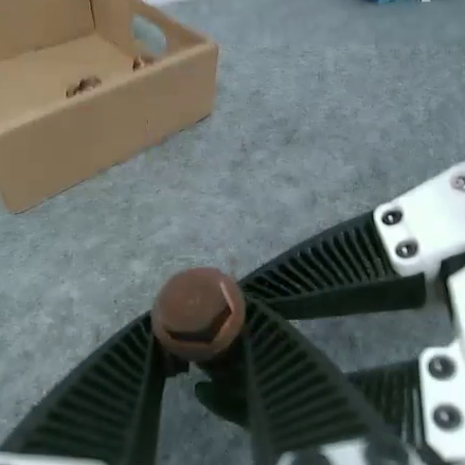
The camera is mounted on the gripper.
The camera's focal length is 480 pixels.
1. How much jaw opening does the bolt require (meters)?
0.023m
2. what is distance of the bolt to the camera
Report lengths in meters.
0.115m
